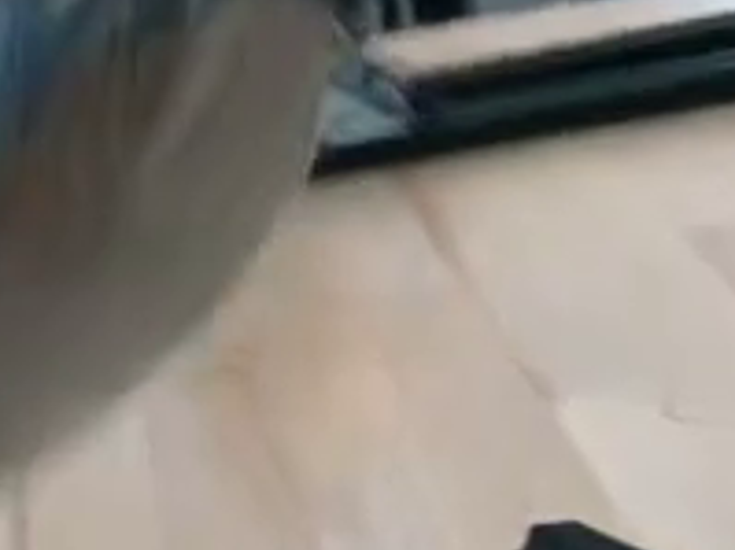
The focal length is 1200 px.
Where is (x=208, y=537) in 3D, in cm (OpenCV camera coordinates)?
(-5.2, 8.5, 38.0)

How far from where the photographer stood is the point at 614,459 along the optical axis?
411 mm

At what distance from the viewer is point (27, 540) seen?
14.91 inches

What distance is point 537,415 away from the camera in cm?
43.1

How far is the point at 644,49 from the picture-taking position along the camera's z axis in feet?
2.21

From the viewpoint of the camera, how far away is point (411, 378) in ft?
1.49

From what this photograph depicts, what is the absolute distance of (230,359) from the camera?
46.9cm

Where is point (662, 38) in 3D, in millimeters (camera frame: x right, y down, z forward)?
(147, -122, 679)

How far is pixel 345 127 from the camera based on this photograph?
0.61 metres

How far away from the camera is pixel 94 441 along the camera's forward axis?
42.3 cm

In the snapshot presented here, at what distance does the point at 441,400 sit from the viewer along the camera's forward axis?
1.448ft

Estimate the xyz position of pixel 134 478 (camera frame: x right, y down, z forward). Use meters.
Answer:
(-0.081, 0.071, 0.407)
